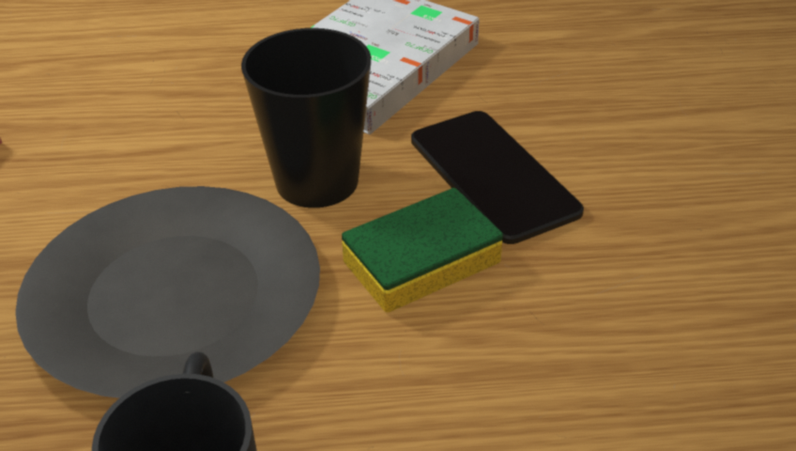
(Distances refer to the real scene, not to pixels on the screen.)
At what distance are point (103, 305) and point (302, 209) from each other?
16.0 centimetres

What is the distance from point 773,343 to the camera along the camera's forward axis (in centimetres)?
61.7

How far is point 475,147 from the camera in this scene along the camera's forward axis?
0.764m

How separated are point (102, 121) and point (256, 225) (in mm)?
207

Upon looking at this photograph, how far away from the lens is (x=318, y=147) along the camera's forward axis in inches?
26.67

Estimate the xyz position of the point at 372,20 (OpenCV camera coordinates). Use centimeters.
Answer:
(-2.3, -18.6, 87.8)

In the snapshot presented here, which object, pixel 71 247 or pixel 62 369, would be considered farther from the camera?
pixel 71 247

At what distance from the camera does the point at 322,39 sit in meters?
0.711

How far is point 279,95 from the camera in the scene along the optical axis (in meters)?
0.644

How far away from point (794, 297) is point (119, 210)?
474 mm

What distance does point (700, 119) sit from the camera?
801 millimetres

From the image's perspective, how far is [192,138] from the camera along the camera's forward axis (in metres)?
0.792

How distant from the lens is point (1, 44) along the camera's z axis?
2.978 feet

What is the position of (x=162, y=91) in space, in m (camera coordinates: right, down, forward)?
(-0.205, -0.116, 0.844)

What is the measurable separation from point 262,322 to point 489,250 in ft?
0.526

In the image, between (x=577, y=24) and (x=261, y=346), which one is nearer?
(x=261, y=346)

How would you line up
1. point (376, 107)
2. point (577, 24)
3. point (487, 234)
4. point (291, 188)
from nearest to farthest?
point (487, 234), point (291, 188), point (376, 107), point (577, 24)
